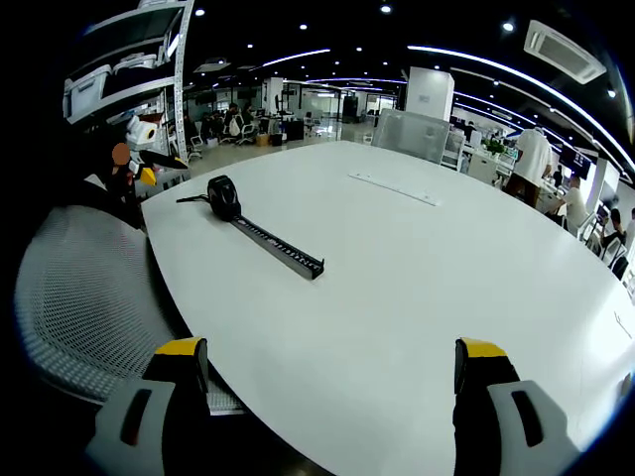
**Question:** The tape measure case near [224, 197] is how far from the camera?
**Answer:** 37.9 cm

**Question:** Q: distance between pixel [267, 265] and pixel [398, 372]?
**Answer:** 23.2 cm

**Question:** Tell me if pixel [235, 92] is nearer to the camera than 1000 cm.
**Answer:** yes

